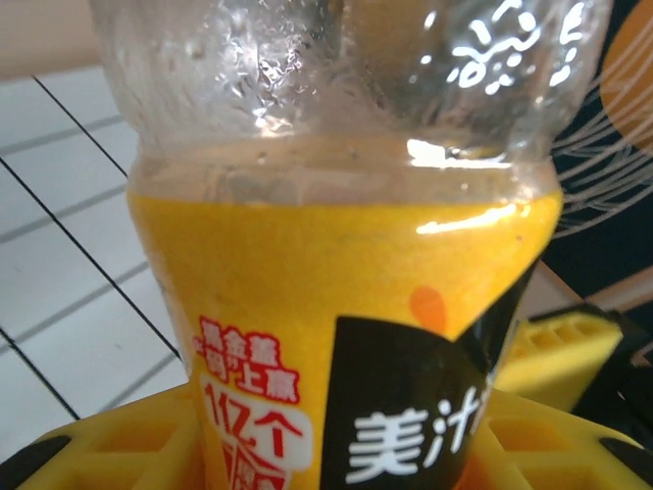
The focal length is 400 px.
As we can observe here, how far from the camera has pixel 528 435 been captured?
71mm

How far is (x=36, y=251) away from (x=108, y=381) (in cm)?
15.5

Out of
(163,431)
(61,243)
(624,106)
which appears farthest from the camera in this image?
(624,106)

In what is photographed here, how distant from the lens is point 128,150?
52.3cm

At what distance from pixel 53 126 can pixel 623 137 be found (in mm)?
705

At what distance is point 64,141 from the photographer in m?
0.489

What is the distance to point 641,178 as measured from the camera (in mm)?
505

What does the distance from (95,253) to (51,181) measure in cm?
10.5

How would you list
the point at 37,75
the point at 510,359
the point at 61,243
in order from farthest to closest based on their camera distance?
the point at 37,75 → the point at 61,243 → the point at 510,359

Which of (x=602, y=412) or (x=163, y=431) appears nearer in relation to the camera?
(x=163, y=431)

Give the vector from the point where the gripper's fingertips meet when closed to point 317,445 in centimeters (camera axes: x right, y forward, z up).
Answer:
(-0.2, -4.6, 1.1)

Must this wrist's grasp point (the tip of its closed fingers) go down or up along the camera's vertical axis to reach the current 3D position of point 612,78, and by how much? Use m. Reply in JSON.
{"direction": "up", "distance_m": 0.234}

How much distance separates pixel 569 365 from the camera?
18.4 cm

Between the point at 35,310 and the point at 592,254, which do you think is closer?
the point at 35,310

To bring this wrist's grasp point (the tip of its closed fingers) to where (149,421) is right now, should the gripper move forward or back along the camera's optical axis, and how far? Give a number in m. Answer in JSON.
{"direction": "back", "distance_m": 0.023}

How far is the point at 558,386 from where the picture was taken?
189mm

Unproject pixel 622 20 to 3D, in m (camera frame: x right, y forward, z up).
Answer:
(0.331, 0.445, 0.251)

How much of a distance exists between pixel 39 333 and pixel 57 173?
0.195 m

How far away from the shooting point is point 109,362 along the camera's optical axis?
0.384 m

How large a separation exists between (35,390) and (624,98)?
69.2 centimetres

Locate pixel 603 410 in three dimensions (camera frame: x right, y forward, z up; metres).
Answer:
(0.142, 0.204, -0.083)

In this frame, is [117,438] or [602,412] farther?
[602,412]

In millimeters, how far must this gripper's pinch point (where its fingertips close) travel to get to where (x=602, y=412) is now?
186

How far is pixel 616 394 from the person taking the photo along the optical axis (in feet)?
0.665

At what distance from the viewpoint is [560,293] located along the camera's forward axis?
2.087ft

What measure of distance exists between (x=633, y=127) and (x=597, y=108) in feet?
0.150

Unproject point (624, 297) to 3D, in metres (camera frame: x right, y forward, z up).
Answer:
(0.440, 0.585, -0.074)
